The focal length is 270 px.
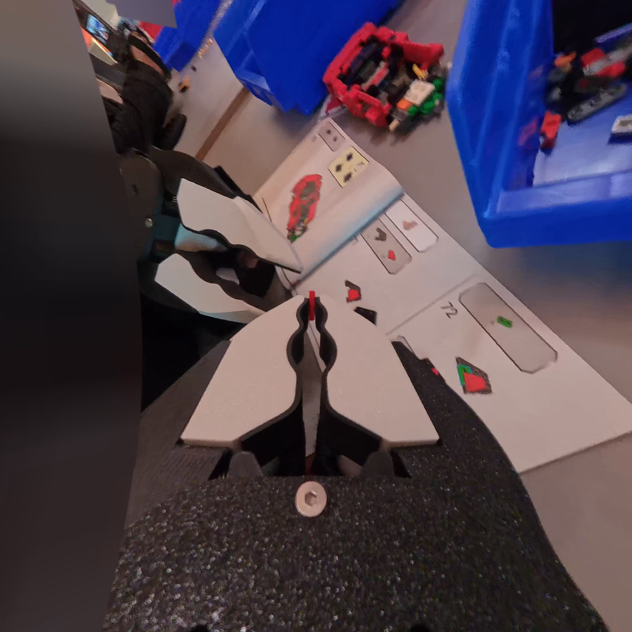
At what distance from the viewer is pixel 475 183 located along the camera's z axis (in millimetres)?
108

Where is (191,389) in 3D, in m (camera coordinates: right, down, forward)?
(-0.036, 0.021, 0.077)

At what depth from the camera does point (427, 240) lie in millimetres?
187

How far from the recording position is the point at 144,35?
0.73 m

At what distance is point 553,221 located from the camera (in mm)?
107

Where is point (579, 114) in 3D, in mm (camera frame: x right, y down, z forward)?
(148, -113, 149)

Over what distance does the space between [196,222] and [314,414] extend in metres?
0.15

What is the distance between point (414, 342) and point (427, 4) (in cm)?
35.4

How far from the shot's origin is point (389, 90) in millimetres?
253

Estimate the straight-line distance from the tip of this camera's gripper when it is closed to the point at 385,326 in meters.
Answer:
0.07

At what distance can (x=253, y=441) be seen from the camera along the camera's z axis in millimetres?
65

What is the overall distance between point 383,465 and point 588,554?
0.12 m

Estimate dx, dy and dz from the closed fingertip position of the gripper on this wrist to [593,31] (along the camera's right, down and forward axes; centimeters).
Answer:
(16.3, -15.6, 1.0)

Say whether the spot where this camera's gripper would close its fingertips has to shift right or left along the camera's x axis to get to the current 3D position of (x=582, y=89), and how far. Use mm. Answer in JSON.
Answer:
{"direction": "right", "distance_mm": 154}

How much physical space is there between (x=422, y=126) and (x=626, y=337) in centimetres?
20.6

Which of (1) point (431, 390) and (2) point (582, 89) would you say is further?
(2) point (582, 89)

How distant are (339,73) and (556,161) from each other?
0.763ft

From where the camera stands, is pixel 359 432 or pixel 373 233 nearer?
pixel 359 432

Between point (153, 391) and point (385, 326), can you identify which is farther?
point (153, 391)

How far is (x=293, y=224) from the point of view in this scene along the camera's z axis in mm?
280

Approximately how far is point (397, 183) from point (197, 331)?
0.28 metres

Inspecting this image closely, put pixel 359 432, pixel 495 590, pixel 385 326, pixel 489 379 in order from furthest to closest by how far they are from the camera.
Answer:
pixel 385 326 → pixel 489 379 → pixel 359 432 → pixel 495 590

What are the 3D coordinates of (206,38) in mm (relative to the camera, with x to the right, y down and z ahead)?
(-386, -984, 939)

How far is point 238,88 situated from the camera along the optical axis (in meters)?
0.52

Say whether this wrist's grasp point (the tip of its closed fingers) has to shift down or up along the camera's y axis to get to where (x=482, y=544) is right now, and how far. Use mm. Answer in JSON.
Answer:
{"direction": "down", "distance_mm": 48}

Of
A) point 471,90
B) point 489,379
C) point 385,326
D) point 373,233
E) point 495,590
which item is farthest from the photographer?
point 373,233

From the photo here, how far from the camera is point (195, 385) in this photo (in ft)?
0.26
